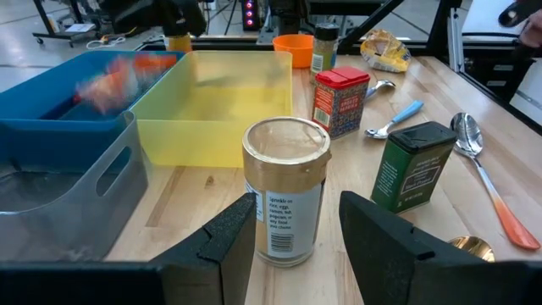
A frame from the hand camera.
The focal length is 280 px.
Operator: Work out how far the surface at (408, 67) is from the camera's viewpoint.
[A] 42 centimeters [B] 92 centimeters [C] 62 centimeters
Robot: C
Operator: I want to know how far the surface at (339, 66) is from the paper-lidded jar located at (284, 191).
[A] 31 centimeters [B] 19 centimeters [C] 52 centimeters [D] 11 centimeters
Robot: C
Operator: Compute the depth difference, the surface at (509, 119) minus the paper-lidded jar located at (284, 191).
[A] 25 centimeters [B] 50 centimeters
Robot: A
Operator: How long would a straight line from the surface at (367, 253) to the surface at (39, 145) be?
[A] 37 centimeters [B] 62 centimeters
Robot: A
